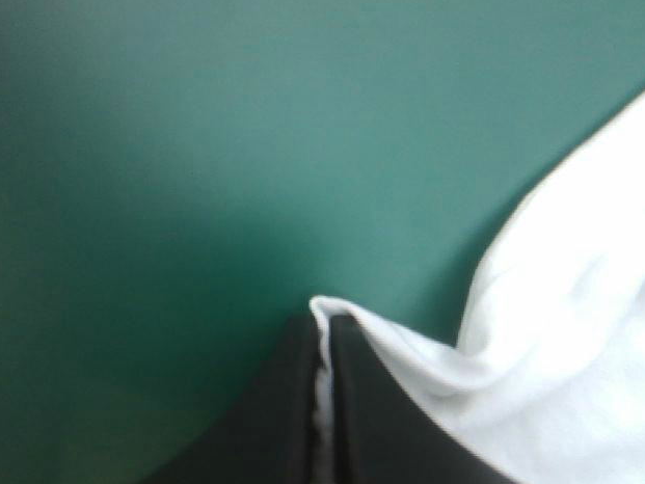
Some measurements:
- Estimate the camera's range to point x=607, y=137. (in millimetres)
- ~121 mm.
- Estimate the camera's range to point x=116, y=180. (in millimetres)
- ~109 mm.
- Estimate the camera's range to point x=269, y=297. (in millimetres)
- ~114 mm.
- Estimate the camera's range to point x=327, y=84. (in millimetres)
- ~114 mm.
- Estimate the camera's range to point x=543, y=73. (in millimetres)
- ~119 mm.
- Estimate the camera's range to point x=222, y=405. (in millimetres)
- ~114 mm.
